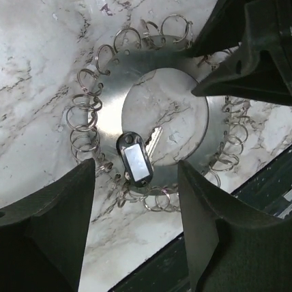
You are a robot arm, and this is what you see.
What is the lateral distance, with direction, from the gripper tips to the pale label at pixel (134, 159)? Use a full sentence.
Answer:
The arm's lateral step to align the jaws with the pale label at pixel (134, 159) is 5 millimeters left.
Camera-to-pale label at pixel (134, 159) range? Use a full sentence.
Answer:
From the lens, the pale label at pixel (134, 159) is about 224 millimeters away.
